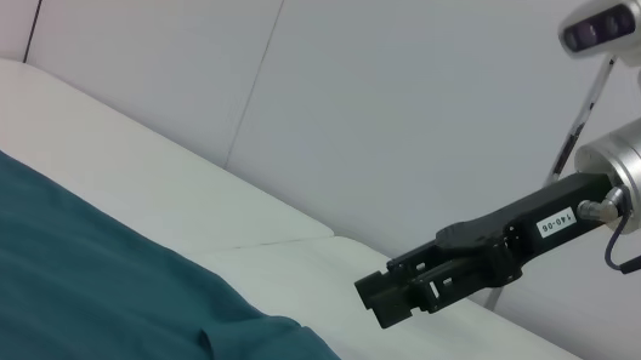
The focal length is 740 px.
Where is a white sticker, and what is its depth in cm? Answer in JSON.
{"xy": [563, 217], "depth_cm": 45.6}
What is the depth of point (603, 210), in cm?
44.5
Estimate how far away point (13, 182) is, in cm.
61.1
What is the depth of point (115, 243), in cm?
57.2
